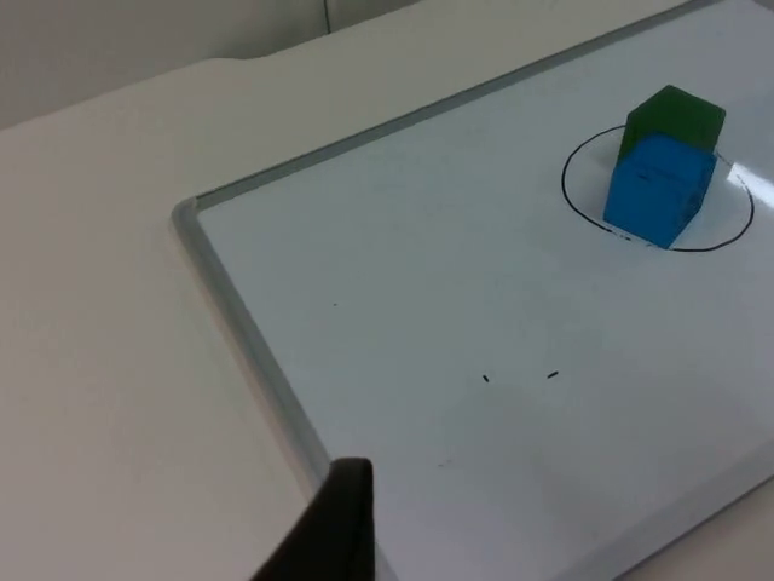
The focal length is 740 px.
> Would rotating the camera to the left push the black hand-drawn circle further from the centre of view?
yes
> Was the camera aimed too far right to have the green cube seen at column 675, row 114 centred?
no
